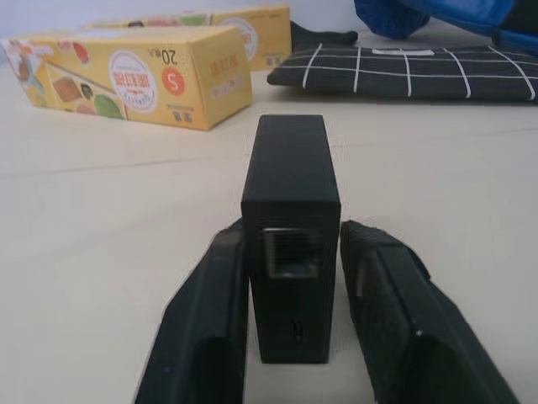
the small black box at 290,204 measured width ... 0.8 inches
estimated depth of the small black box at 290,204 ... 2.9 inches
